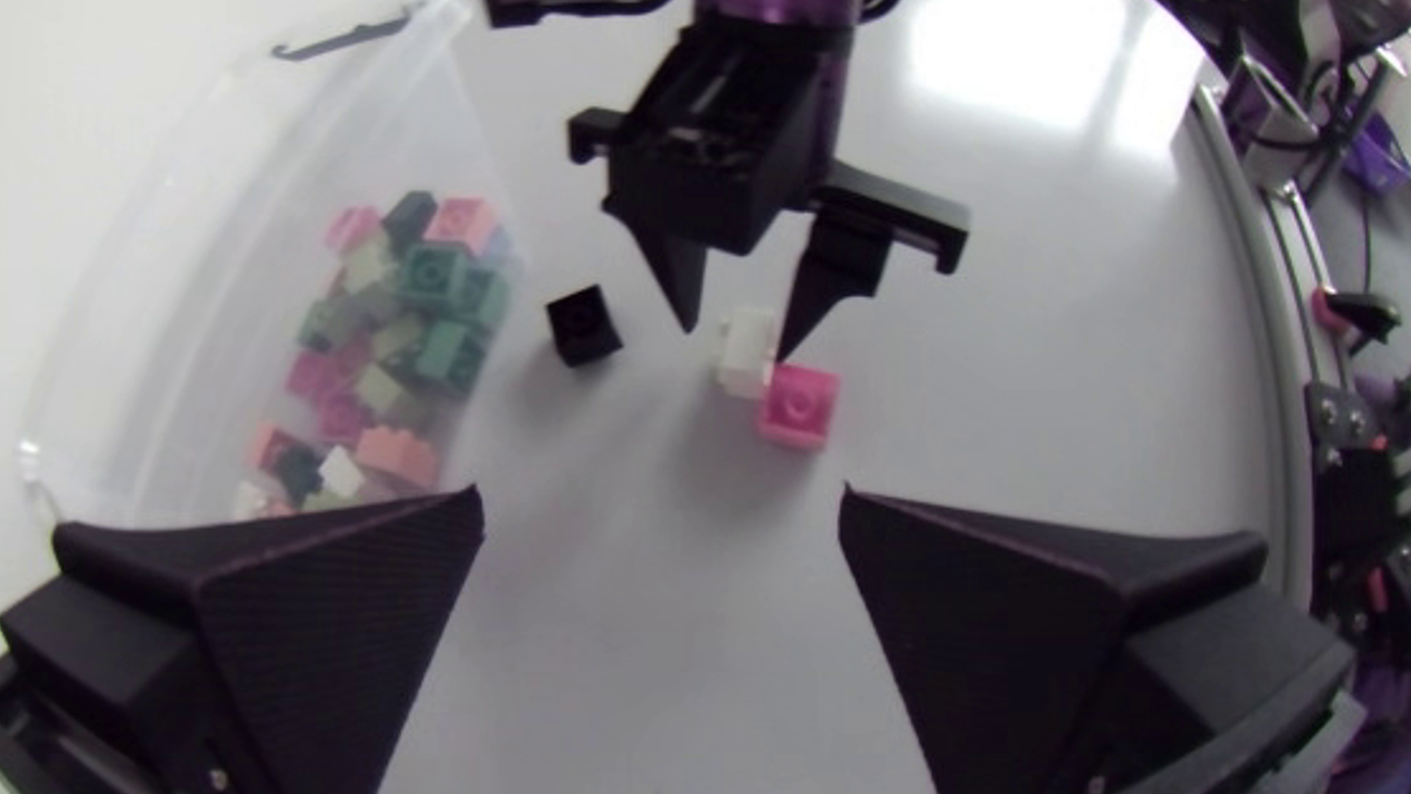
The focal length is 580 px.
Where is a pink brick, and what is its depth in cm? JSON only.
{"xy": [803, 389], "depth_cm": 25.1}
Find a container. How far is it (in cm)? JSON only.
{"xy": [262, 376], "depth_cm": 15.6}
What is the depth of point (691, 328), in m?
0.27
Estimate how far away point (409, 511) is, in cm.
7.9
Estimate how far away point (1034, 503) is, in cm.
22.3
